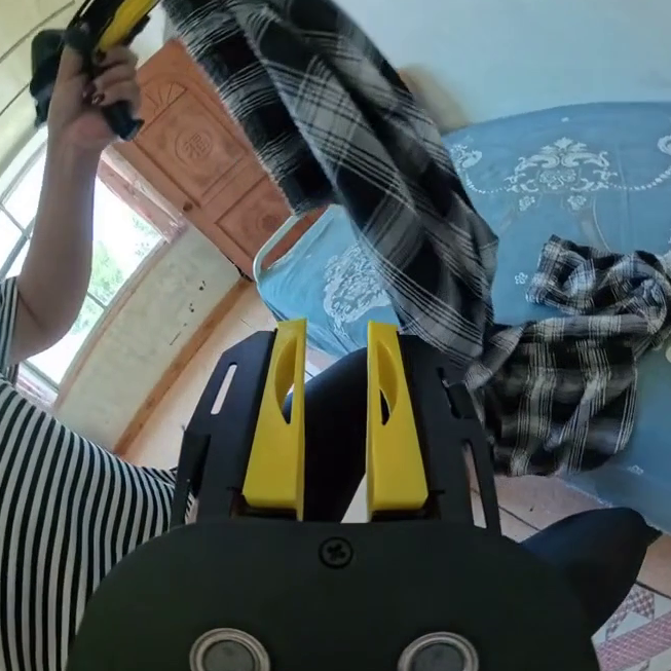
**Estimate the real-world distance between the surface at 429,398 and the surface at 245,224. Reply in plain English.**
Measured in 3D, the distance from the surface at 429,398 to the surface at 245,224 is 7.8 ft.

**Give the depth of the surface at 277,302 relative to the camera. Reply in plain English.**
The scene depth at the surface at 277,302 is 3.0 ft.

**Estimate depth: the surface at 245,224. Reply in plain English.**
The camera is separated from the surface at 245,224 by 7.1 ft.

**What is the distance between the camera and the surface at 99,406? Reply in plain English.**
From where the picture was taken, the surface at 99,406 is about 8.0 ft away.

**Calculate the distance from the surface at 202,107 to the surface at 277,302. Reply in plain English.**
A string stretched from the surface at 202,107 to the surface at 277,302 would measure 5.6 ft.

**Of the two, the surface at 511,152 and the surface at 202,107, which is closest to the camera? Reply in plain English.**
Between the surface at 511,152 and the surface at 202,107, the lens is nearest to the surface at 511,152.

